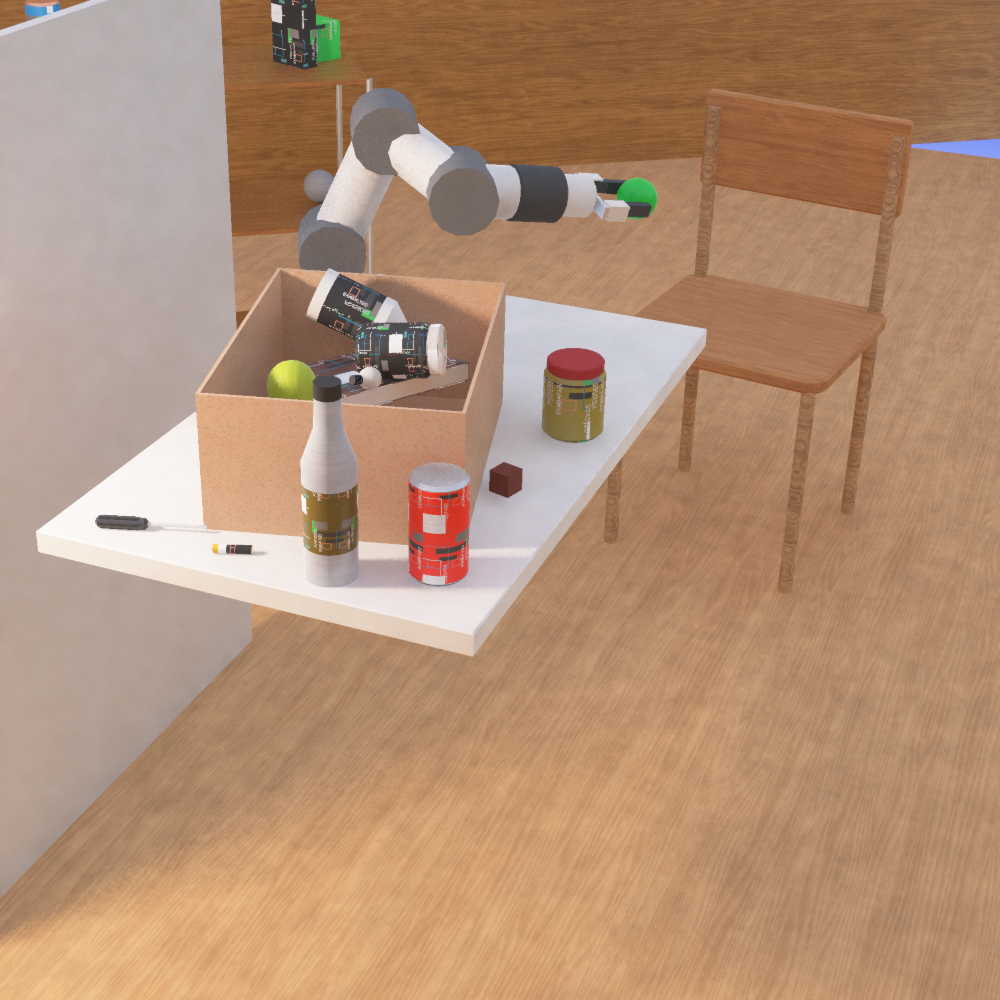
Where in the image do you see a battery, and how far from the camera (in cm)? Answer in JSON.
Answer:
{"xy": [232, 549], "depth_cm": 188.9}

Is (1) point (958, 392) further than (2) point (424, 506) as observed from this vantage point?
Yes

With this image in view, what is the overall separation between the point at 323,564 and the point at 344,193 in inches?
25.19

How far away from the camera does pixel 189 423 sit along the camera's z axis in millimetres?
2187

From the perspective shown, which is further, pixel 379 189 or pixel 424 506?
pixel 379 189

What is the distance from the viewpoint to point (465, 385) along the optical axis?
225.8 cm

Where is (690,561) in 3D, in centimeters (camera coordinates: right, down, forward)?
(38.6, 12.5, 343.4)

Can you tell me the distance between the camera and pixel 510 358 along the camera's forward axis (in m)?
2.399

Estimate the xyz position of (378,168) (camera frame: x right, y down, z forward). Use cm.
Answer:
(-15.9, -43.4, 221.9)

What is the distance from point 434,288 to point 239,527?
45.5 centimetres

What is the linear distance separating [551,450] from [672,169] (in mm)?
3827

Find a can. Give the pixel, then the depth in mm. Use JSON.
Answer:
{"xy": [438, 523], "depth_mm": 1804}

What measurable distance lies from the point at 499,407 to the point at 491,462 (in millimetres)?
140

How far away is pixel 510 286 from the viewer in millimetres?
4768

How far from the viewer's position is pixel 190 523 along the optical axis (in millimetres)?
1954

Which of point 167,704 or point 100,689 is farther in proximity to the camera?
point 167,704

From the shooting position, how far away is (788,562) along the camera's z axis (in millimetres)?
3297

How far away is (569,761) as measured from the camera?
283.5cm

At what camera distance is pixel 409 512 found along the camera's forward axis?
5.985 feet
